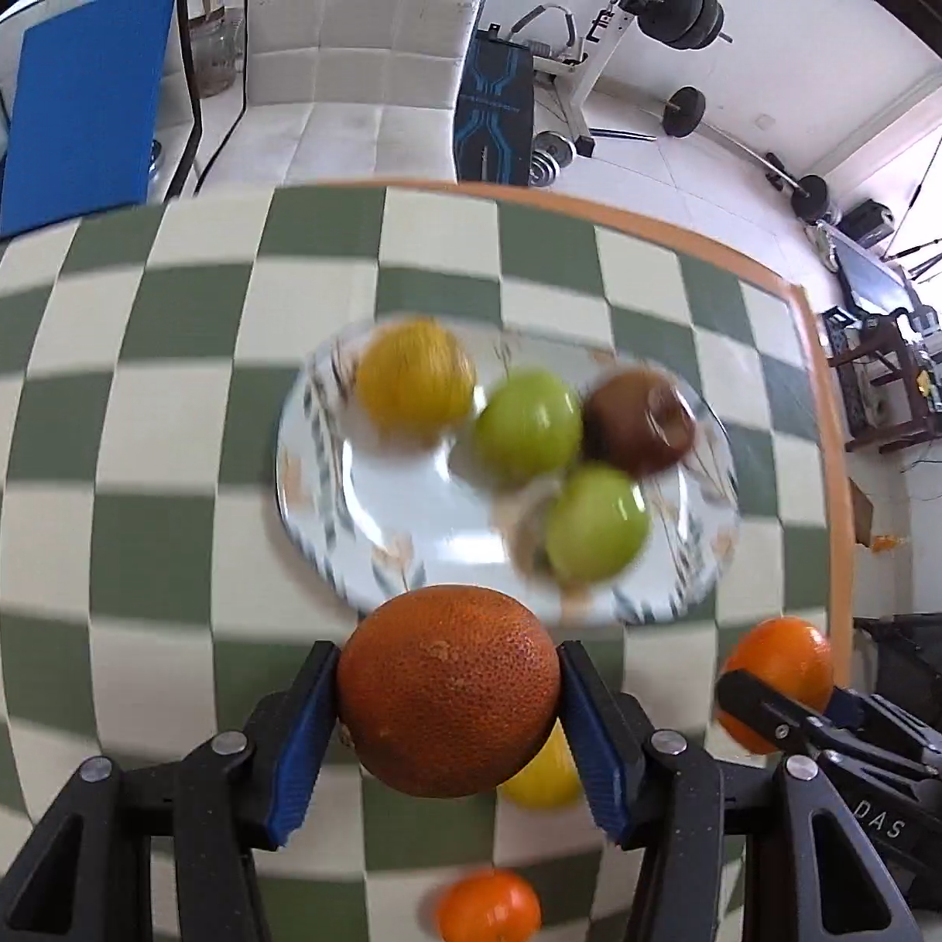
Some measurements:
Q1. Is the yellow fruit at <413, 376> narrow enough relative to a 0.1 m gripper opening?
A1. yes

Q2. right or left: where does the red apple have to go to get to the plate at <394, 512>?
A2. left

Q3. Which side of the image would the yellow fruit at <413, 376> move toward on its way to the red apple, the left or the right?
A3. right

